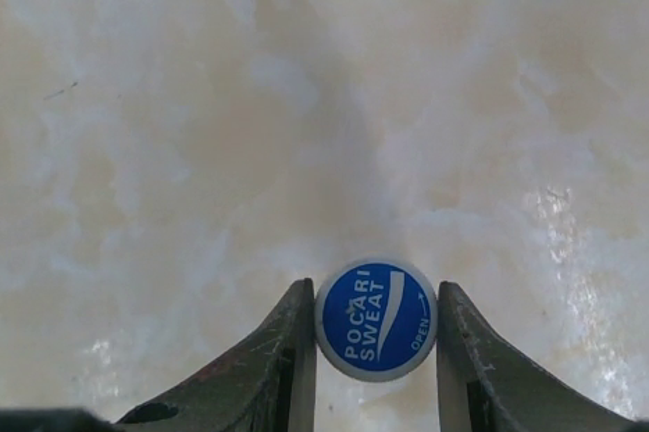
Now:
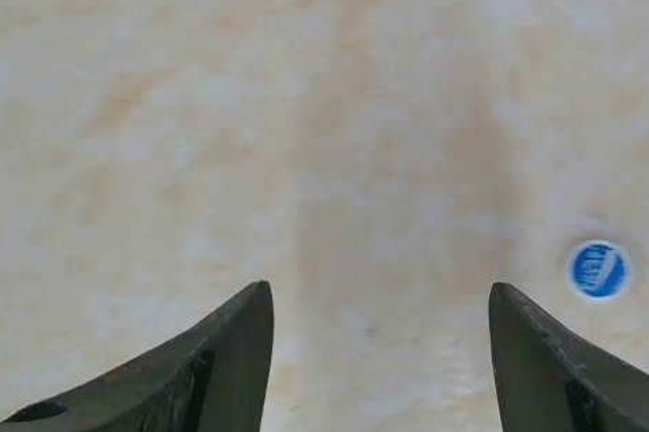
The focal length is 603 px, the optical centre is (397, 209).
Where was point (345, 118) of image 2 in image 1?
[16, 142]
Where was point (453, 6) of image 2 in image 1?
out of view
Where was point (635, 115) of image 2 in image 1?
[466, 37]
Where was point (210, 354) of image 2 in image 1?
on the gripper
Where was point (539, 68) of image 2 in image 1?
out of view
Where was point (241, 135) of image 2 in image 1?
out of view
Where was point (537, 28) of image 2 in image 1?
out of view
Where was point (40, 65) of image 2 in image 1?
out of view
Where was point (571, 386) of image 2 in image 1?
on the gripper
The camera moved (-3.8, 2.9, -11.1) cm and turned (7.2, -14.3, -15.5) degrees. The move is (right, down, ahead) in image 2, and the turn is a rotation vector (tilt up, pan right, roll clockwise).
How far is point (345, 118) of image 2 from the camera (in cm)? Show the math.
Match in image 1: (16, 142)
Lens distortion: small
Corrected for the turn = (16, 142) rotated by (-7.2, 14.3, 15.5) degrees = (221, 152)
Parallax in x = 221 - 345 = -124 px
Pixels from centre = 221 - 397 = -176 px
Depth = (focal length · move right - pixels from centre · move ahead) / parallax = (603 · (-3.8) - (-176) · (-11.1)) / (-124) = (-2291.4 - 1953.6) / (-124) = -4245 / (-124) = 34.2 cm
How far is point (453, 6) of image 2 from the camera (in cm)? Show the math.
Match in image 1: out of view, so can't triangulate
Estimated depth ≈ 32.8 cm
